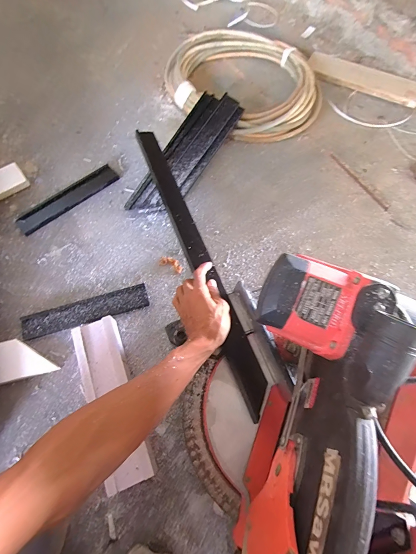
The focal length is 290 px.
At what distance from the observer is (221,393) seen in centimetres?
47.0

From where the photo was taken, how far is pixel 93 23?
95.1cm

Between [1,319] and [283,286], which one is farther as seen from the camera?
[1,319]

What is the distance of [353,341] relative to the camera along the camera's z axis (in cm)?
30.6

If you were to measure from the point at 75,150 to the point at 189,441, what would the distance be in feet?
2.34

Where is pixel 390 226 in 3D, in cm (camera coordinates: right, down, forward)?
(43.6, -12.2, 68.6)

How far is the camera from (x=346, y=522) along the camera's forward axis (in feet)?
0.71

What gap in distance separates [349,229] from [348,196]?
94mm

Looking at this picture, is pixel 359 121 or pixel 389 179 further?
pixel 359 121

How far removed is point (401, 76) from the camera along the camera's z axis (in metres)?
0.88

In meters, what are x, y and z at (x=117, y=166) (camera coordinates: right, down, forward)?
(-0.229, -0.278, 0.723)

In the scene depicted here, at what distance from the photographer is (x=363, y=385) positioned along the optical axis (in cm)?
26.0

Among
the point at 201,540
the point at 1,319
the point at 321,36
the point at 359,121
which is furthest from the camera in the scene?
the point at 321,36

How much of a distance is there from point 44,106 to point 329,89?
2.660 ft

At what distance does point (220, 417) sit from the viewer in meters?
0.46

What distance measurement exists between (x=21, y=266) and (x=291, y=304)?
581 mm

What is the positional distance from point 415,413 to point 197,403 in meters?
0.30

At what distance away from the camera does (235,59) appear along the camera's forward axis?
87.5cm

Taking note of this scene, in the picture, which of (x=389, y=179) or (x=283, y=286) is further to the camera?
(x=389, y=179)

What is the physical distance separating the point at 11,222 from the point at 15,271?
0.13 m

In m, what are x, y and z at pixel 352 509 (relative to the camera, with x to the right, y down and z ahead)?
(0.110, 0.177, 0.219)

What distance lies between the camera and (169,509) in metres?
0.46

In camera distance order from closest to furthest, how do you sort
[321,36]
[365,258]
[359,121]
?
[365,258] < [359,121] < [321,36]
